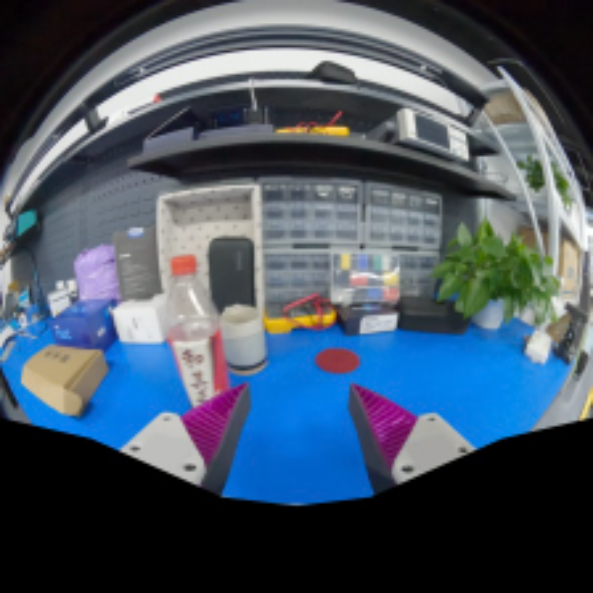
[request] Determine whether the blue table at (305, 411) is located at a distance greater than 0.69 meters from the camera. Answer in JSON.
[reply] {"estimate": false}
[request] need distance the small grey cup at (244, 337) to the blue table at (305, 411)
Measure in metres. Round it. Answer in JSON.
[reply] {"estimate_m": 0.16}
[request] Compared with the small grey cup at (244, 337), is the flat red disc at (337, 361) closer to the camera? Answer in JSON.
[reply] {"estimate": false}
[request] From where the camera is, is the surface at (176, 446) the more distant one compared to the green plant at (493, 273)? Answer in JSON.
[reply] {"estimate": false}
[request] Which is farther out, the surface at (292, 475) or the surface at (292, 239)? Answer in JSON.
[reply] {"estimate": "surface at (292, 239)"}
